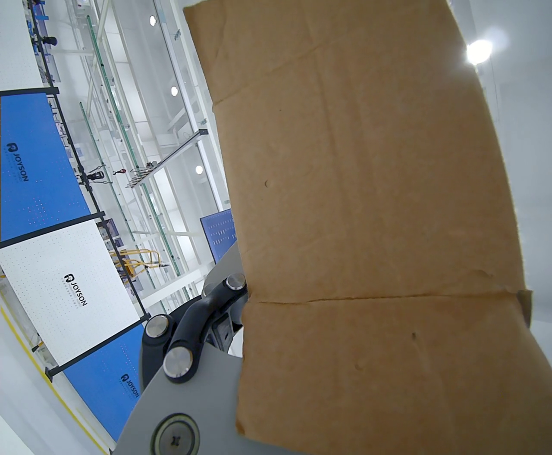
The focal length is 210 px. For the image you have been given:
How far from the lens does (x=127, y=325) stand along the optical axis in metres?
2.511

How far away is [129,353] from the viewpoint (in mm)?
2516

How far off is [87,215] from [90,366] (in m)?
1.690

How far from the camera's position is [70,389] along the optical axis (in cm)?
214.1

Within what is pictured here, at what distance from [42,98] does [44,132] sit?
35.1cm

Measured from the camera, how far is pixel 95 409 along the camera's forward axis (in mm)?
2261

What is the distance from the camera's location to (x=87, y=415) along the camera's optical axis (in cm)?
221.7

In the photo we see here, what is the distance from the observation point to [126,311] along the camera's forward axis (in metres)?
2.514

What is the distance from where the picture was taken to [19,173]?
6.335ft

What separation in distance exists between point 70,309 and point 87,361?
621 millimetres

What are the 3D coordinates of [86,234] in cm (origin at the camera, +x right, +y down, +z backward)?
(-189.6, 7.3, -232.1)

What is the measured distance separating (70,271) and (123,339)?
0.998 metres

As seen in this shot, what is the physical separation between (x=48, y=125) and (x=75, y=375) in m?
2.684

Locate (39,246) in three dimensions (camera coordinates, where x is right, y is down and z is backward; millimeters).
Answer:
(-2192, 183, -2061)

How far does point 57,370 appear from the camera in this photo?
204.4 cm

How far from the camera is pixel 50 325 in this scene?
2.079 meters

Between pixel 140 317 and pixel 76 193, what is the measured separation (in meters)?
1.647

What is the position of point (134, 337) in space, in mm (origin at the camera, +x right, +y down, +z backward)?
(-1488, 1351, -2556)
